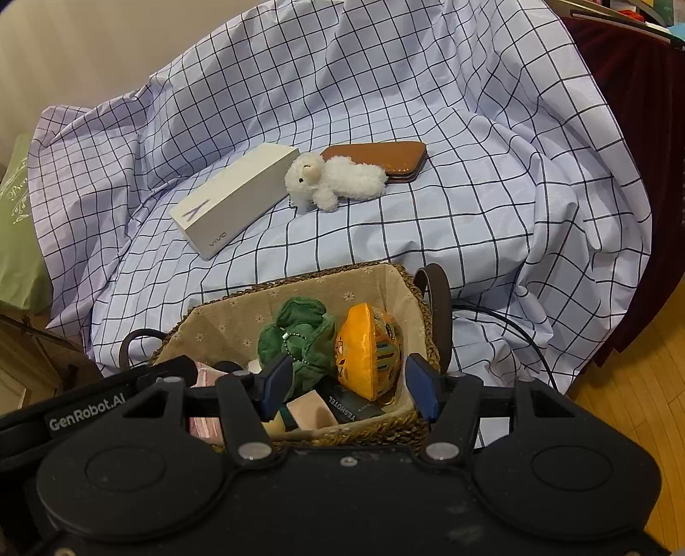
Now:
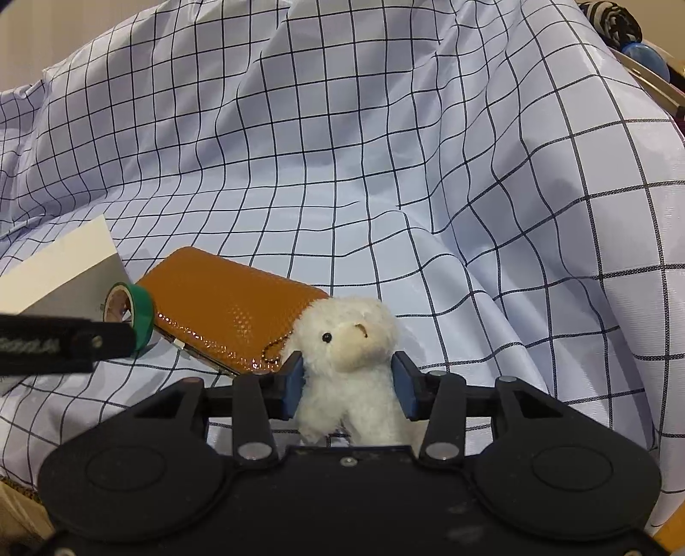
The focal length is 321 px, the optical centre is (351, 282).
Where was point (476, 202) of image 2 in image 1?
[485, 88]
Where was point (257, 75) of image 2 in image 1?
[337, 48]
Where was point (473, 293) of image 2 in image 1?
[493, 125]
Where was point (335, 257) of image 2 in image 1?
[420, 135]
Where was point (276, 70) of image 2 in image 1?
[348, 43]
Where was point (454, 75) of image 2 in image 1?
[457, 24]
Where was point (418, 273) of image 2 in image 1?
[466, 128]
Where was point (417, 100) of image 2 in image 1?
[440, 44]
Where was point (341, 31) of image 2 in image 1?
[381, 12]
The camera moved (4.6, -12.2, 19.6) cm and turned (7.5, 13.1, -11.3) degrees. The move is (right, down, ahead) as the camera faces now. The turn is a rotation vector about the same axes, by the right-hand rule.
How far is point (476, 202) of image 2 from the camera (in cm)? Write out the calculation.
Match in image 1: (485, 88)
Lens distortion: too large to triangulate
Depth by eye ≈ 22.3 cm
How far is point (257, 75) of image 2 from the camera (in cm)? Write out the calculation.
Match in image 1: (337, 48)
Lens distortion: too large to triangulate
Depth by eye ≈ 29.0 cm
